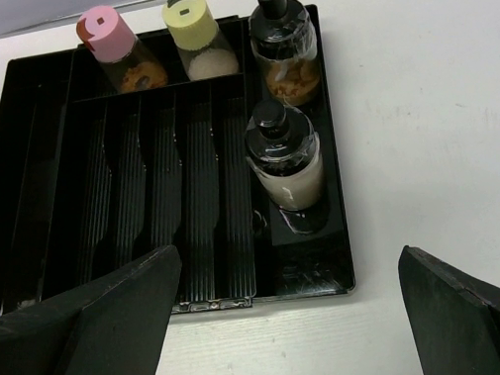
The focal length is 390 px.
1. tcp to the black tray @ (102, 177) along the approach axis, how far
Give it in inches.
9.1 inches
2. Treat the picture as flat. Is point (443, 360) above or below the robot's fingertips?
below
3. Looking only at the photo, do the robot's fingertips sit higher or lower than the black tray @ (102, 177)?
lower
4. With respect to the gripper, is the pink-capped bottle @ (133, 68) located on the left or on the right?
left
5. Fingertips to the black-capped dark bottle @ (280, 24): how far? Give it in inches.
10.8 inches
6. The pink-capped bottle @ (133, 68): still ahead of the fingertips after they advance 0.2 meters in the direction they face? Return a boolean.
true
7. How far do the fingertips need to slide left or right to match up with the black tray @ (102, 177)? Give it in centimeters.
left by 21.5 centimeters
